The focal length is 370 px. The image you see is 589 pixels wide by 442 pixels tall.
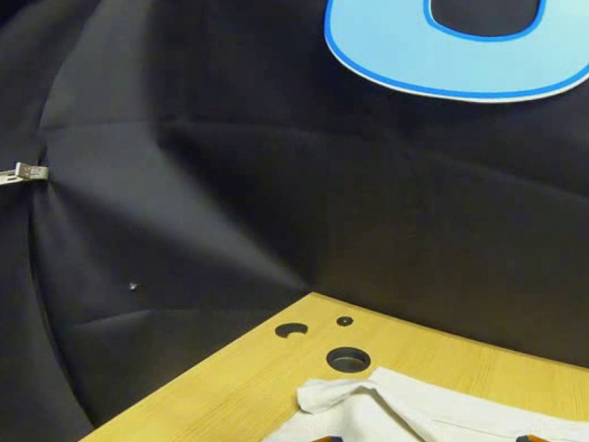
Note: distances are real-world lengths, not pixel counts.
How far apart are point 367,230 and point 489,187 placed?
16.1 cm

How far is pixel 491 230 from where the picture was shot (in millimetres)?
327

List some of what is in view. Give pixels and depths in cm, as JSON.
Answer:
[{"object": "wooden worktop", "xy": [187, 423], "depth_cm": 29.2}]

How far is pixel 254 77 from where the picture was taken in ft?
1.38

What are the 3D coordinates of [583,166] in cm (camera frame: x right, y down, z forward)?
(24.8, -7.0, 24.3)

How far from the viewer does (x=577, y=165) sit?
247 millimetres

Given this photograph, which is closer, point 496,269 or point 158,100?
point 496,269

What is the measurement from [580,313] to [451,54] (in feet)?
1.15

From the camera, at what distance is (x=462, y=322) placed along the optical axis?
404mm

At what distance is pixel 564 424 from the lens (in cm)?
22.4

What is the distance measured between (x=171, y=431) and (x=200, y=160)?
40.3cm

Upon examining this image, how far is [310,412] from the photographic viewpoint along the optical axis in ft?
0.98

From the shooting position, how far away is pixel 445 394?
301mm

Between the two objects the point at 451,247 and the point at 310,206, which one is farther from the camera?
the point at 310,206

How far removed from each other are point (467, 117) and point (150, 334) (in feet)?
1.97

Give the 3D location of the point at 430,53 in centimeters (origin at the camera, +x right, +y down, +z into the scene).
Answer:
(10.7, -18.5, 29.0)

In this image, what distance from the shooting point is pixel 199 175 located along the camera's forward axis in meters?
0.54

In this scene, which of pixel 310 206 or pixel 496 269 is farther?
pixel 310 206
